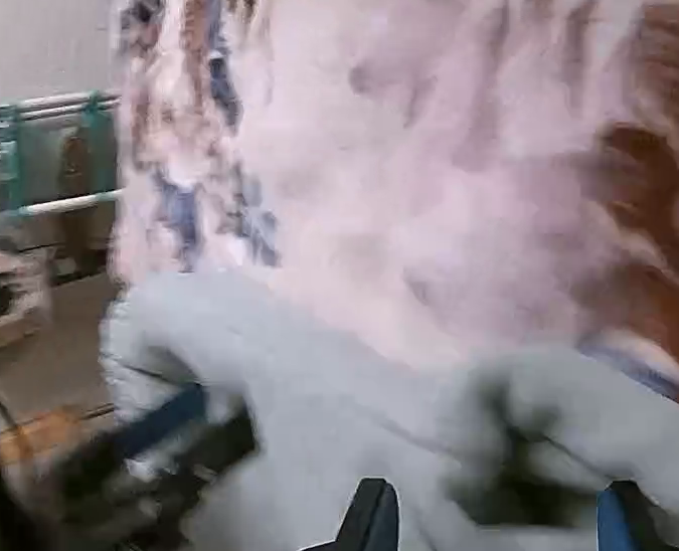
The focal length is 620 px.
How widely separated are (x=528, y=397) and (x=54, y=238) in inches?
65.32

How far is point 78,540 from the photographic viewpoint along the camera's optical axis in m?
0.178

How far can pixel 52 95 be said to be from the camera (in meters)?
1.465

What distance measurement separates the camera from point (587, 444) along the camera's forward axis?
9.7 cm

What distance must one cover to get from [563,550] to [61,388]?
185.7cm

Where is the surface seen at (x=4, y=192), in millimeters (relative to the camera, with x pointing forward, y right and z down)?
(1423, -880, -225)

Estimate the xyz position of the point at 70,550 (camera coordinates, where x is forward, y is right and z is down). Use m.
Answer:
(0.174, -0.092, 0.083)

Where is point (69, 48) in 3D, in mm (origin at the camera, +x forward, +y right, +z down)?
(1459, -745, -596)

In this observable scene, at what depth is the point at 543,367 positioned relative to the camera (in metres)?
0.102

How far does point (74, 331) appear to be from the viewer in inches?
67.71

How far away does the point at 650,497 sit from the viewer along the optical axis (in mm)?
88

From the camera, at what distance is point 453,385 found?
0.376 ft

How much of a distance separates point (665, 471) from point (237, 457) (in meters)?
0.155

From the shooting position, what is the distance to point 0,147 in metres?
1.378

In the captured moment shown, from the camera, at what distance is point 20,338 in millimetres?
1621
